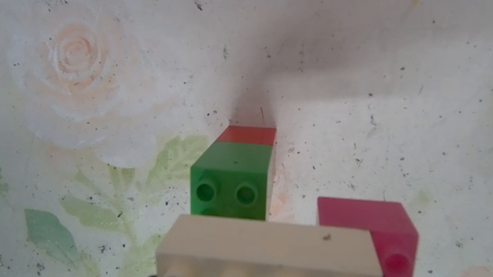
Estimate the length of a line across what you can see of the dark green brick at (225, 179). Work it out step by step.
Real size ≈ 3.3 cm
Opposite edges: (190, 176), (271, 183)
Size in the image = sqrt((271 - 190)^2 + (183 - 176)^2) = 81 px
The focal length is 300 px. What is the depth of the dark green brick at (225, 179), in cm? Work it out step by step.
Depth = focal length * real size / size in the image = 300 * 3.3 / 81 = 12.2 cm
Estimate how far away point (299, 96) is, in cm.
19.0
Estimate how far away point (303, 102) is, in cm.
19.0
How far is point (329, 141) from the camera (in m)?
0.19
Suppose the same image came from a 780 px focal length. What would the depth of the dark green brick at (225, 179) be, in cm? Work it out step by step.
Depth = focal length * real size / size in the image = 780 * 3.3 / 81 = 31.8 cm
